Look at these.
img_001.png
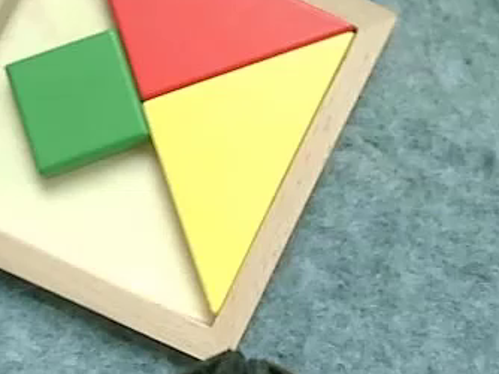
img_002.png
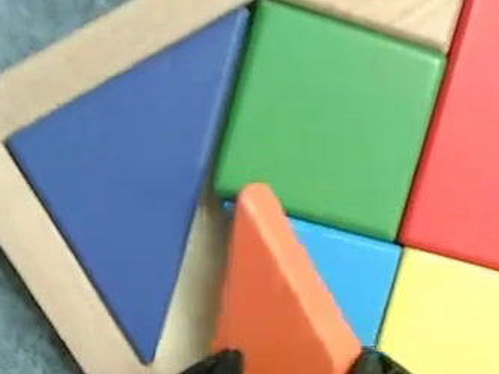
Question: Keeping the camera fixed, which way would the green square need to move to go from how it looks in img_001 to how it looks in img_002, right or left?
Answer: right

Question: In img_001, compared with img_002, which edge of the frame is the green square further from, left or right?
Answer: right

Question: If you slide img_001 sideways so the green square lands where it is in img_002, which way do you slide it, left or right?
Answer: right

